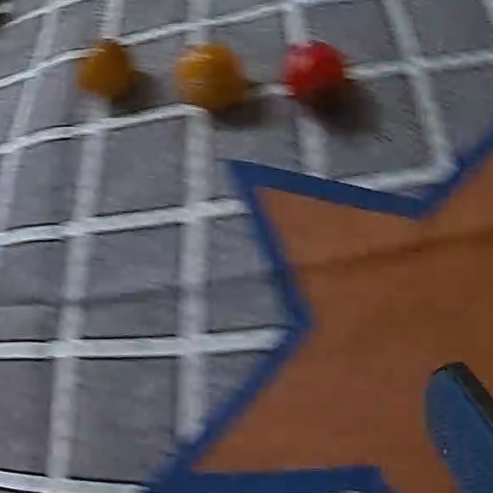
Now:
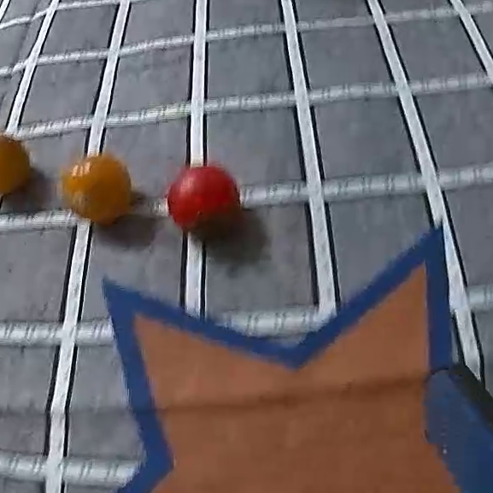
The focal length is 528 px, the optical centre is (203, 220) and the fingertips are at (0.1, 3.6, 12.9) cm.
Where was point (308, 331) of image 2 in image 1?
[429, 186]
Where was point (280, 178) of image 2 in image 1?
[379, 57]
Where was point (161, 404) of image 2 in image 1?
[295, 267]
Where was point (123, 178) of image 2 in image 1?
[236, 63]
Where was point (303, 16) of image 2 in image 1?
out of view
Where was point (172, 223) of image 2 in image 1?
[283, 103]
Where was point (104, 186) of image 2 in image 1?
[220, 70]
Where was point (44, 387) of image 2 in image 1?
[172, 268]
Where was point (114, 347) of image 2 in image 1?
[242, 219]
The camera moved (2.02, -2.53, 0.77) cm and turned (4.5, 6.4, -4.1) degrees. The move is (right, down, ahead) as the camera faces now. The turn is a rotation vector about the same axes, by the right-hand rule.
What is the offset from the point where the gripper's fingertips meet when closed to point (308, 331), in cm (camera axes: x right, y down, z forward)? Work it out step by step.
In image 1: (429, 186)
Lens distortion: noticeable, but triangulation still works here
Corrected for the turn = (429, 186) rotated by (-4.5, -6.4, 4.1) degrees = (362, 242)
Shift in y = 242 - 331 = -89 px
Pixels from centre = 242 - 220 = 22 px
Depth = (focal length × move down - pixels from centre × move ahead) / shift = (528 × (-2.53) - 22 × 0.77) / (-89) = (-1335.84 - 16.94) / (-89) = -1352.78 / (-89) = 15.2 cm
Right of the camera = (x - centre x) × depth / focal length = (308 - 203) × 15.2 / 528 = 3.0 cm
Down from the camera = (y - centre y) × depth / focal length = (331 - 220) × 15.2 / 528 = 3.2 cm
Offset = (right, down, depth) - fingertips = (3.0, 3.2, 15.2) - (0.1, 3.6, 12.9) = (2.9, -0.4, 2.3) cm
Between the fingers? no
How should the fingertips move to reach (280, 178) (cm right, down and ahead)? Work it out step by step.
In image 1: (379, 57)
Lens distortion: too large to triangulate
Depth ≈ 17.4 cm
Right of the camera = (x - centre x) × depth / focal length = (280 - 203) × 17.4 / 528 = 2.5 cm
Down from the camera = (y - centre y) × depth / focal length = (178 - 220) × 17.4 / 528 = -1.4 cm
Offset = (right, down, depth) - fingertips = (2.5, -1.4, 17.4) - (0.1, 3.6, 12.9) = (2.4, -5.0, 4.5) cm
Between the fingers? no
